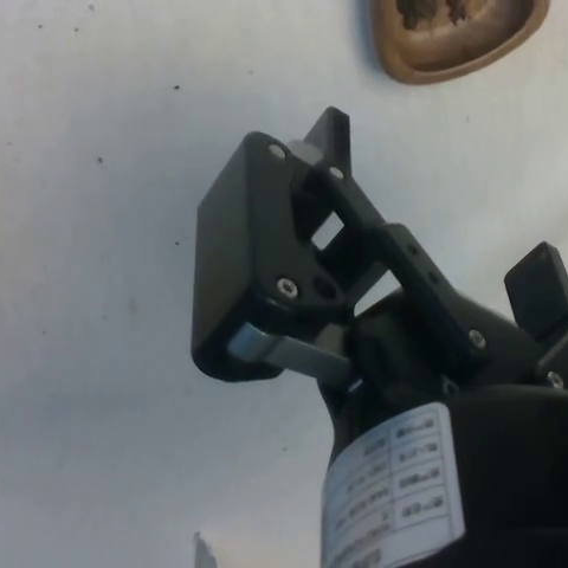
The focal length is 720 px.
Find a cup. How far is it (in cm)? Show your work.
Location: (459, 34)
Edges: (374, 42), (522, 42)
Size in the image = 522 - 374 = 148 px
Physical size ≈ 6.5 cm
Distance from the camera = focal length * physical size / size in the image = 720 * 6.5 / 148 = 31.6 cm
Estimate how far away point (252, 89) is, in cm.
32.6
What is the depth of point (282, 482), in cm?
51.0
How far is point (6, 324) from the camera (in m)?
0.384
